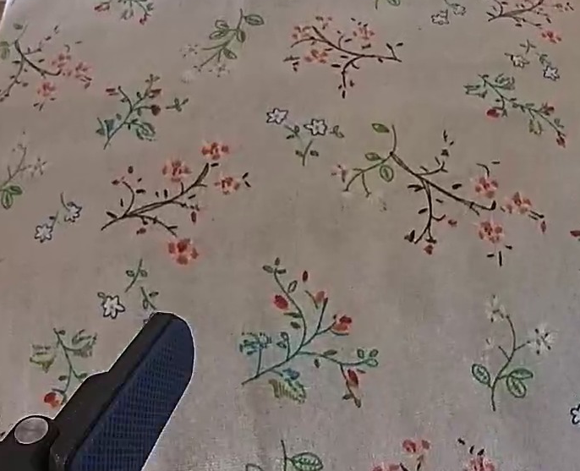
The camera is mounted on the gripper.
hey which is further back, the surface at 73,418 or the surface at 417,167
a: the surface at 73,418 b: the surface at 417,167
b
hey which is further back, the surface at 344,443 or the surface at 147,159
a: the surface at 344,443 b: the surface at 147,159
b
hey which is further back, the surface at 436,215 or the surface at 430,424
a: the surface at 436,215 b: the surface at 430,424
a
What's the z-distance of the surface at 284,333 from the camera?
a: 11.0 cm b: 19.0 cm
b
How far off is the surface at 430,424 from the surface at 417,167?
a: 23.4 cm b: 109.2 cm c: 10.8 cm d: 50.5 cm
c
